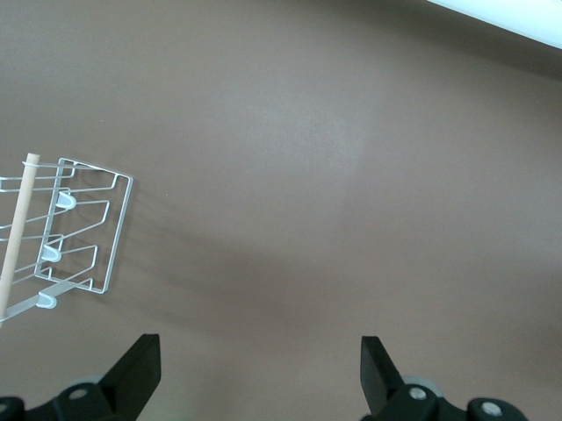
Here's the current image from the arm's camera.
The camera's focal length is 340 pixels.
From the look of it, the spot at pixel (62,338) is sixty-five centimetres from the camera.
In camera coordinates, the spot at pixel (291,89) has a depth of sixty centimetres.
The spot at pixel (215,243) is at a depth of sixty-three centimetres.
The range from the camera to the spot at pixel (394,288) is sixty-four centimetres.
The camera is separated from the spot at pixel (190,383) by sixty-six centimetres.
Seen from the camera, the spot at pixel (210,301) lies at a depth of sixty-five centimetres.
